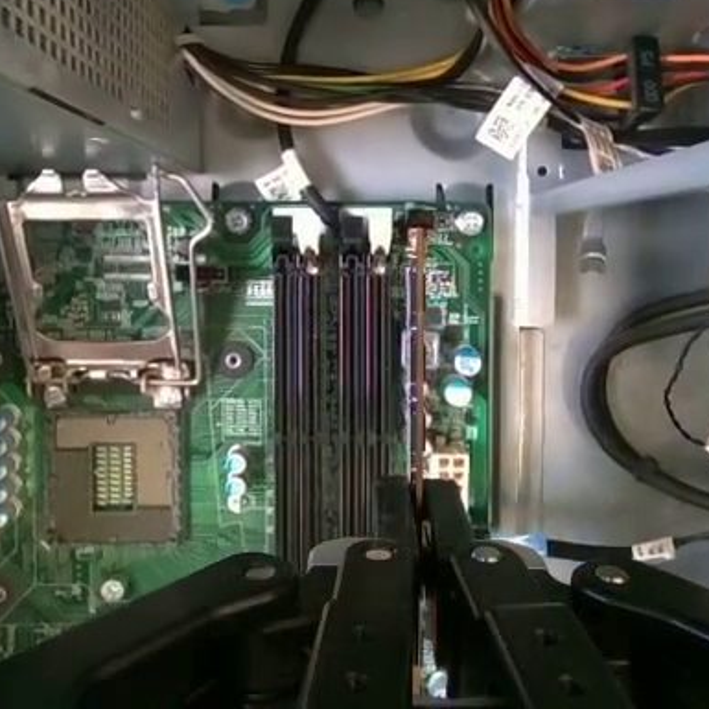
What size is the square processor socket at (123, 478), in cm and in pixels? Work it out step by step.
Physical span: about 3.9 cm
Endpoints: (50, 478), (177, 478)
Span in the image = 177 - 50 = 127 px
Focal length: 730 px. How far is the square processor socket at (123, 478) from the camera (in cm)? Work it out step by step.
Distance from the camera = focal length * physical span / span in the image = 730 * 3.9 / 127 = 22.4 cm
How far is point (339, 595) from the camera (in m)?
0.100
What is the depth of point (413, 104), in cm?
23.5
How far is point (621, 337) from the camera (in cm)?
23.5
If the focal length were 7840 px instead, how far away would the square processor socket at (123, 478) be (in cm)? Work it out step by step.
Distance from the camera = focal length * physical span / span in the image = 7840 * 3.9 / 127 = 240.8 cm
